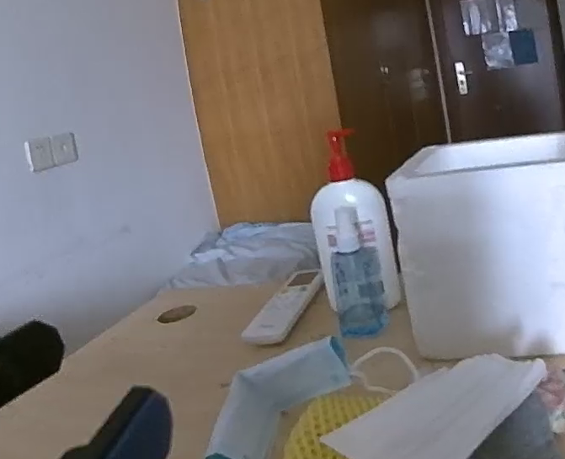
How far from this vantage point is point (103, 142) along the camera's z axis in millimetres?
1570

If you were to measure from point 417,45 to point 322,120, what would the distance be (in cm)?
174.4

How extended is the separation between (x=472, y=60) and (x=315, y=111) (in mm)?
2542

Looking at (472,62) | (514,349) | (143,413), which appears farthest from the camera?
(472,62)

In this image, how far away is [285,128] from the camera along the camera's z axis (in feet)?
6.152

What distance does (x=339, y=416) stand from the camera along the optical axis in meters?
0.344

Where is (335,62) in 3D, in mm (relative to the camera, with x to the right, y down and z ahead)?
(176, -601, 1793)

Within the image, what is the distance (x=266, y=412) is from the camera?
387mm

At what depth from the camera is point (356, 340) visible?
50.2 cm

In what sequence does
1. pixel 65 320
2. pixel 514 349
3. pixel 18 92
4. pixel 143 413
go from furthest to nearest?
1. pixel 65 320
2. pixel 18 92
3. pixel 514 349
4. pixel 143 413

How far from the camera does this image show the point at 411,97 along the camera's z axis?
2847mm

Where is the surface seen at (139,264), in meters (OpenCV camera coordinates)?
(-0.482, 0.111, 1.684)

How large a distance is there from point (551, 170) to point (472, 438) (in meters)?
0.197

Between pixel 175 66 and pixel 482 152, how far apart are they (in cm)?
162.7

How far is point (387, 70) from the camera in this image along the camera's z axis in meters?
2.422

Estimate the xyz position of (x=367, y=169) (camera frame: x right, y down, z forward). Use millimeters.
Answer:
(332, -237, 2014)

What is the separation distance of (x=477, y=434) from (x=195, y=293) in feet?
1.819

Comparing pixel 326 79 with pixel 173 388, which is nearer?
pixel 173 388

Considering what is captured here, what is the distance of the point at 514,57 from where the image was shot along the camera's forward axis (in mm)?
3597

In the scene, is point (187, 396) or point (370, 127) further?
point (370, 127)

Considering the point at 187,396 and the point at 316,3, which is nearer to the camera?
the point at 187,396

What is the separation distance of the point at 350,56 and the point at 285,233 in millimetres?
739

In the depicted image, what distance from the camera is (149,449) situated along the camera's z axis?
3.94 inches
